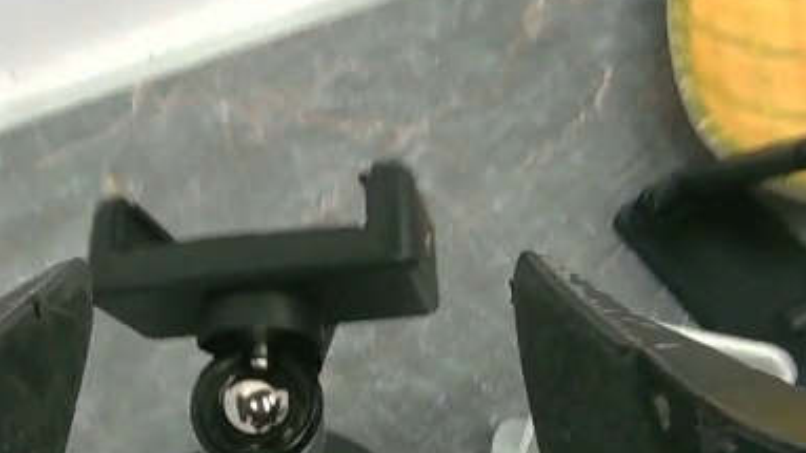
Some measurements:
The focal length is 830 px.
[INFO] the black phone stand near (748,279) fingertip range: 29.9 centimetres.
